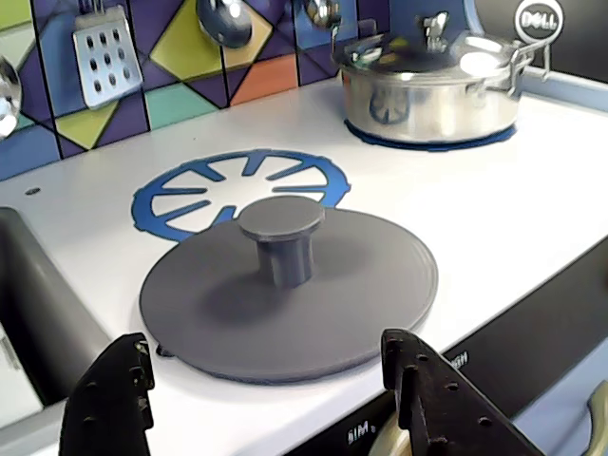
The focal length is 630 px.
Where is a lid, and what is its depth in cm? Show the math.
Location: (476, 57)
Opposite edges: (336, 61), (512, 55)
Apparent size = sqrt((512 - 336)^2 + (61 - 55)^2) = 176 px
Real size ≈ 8.7 cm
Distance = focal length * real size / apparent size = 630 * 8.7 / 176 = 31.1 cm
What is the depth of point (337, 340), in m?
0.162
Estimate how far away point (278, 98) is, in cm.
39.2
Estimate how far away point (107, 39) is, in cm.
31.3
